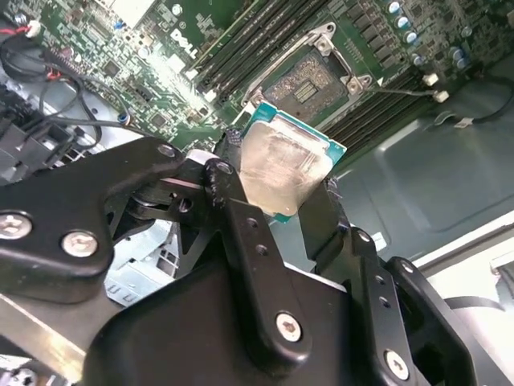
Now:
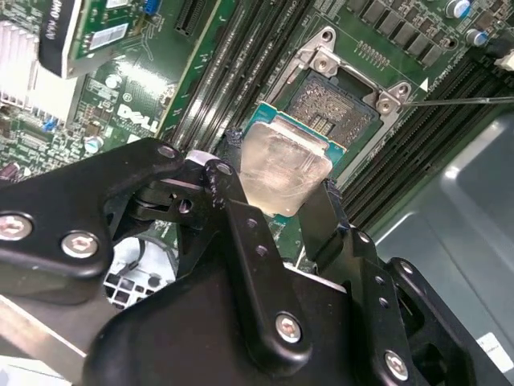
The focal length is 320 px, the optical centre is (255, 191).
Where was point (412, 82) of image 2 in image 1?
[373, 76]
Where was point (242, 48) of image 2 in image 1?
[274, 18]
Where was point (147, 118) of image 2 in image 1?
[190, 45]
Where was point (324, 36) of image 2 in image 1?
[328, 28]
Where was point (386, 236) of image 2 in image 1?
hidden
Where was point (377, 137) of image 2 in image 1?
[342, 108]
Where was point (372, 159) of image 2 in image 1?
[334, 124]
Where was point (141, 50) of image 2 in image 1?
out of view
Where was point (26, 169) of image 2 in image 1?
[79, 55]
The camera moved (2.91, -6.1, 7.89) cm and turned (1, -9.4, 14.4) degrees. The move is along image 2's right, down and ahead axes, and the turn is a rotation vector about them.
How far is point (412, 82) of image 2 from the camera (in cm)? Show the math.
Match in image 1: (373, 76)
Lens distortion: small
Without the rotation = (373, 76) rotated by (-1, 9.4, -14.4) degrees = (400, 40)
Disparity in y = 40 − 82 = -42 px
Pixels from centre = 40 − 191 = -151 px
Depth = (focal length × move down − pixels from centre × move ahead) / disparity = (320 × (-6.1) − (-151) × 7.89) / (-42) = (-1952 − (-1191.39)) / (-42) = -760.61 / (-42) = 18.1 cm
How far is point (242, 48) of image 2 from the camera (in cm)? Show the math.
Match in image 1: (274, 18)
Lens distortion: small
Without the rotation = (274, 18) rotated by (-1, 9.4, -14.4) degrees = (283, 17)
Disparity in x = 283 − 242 = 41 px
Pixels from centre = 283 − 255 = 28 px
Depth = (focal length × move right − pixels from centre × move ahead) / disparity = (320 × 2.91 − 28 × 7.89) / 41 = (931.2 − 220.92) / 41 = 710.28 / 41 = 17.3 cm
